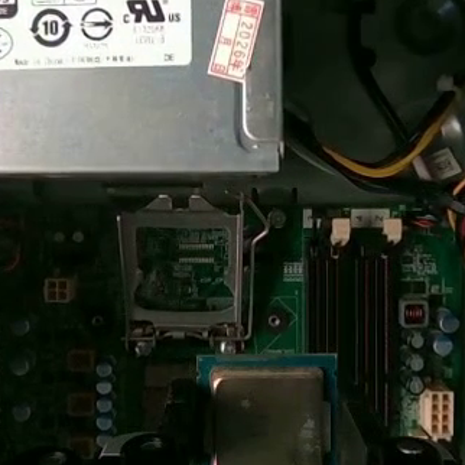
[request] From this camera angle, which side of the open socket should you avoid searching to find the grey power supply: right or left?
[reply] right
[request] Should I tell a person facing the camera to turn to their left from the open socket to find the grey power supply?
[reply] no
[request] For a time-of-flight sensor at the lens, would the cpu or the grey power supply return its echo later? Answer the grey power supply or the cpu.
[reply] the cpu
[request] In a camera coordinate system whose z axis points into the scene, would the grey power supply sit at a lower z than the cpu?
[reply] yes
[request] A scan reads the image's pixels row by row starting from the bottom. Which does it reach first, the cpu or the open socket?
[reply] the cpu
[request] Tearing strips off a print of this image starting at its top, which of the grey power supply or the open socket is torn away first?
[reply] the grey power supply
